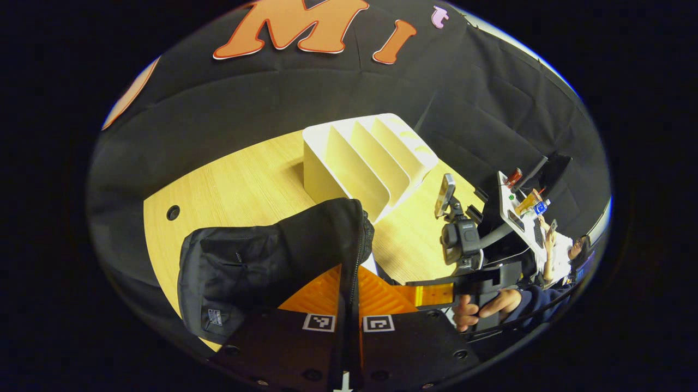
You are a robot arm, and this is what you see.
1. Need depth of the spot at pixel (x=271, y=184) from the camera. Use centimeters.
I'd say 44 centimeters.
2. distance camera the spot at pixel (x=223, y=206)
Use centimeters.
Approximately 36 centimeters.
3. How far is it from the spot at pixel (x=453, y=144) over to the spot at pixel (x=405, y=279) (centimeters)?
Approximately 97 centimeters.
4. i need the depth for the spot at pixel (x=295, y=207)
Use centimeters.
42 centimeters.
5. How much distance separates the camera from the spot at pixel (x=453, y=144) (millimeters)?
Maybe 899 millimeters.
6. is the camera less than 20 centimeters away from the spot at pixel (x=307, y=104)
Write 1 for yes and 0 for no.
0
